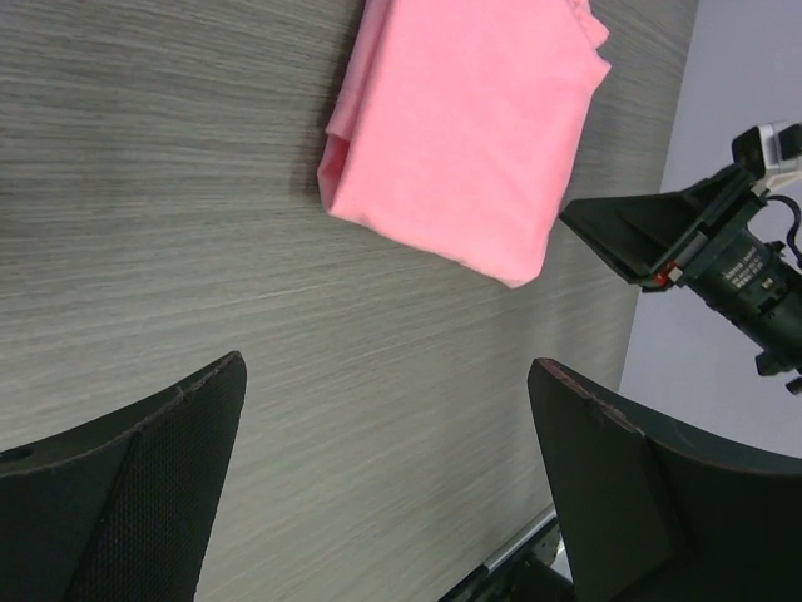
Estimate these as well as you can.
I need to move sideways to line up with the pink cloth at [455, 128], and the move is 3.7 cm right.
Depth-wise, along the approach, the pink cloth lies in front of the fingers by 19.2 cm.
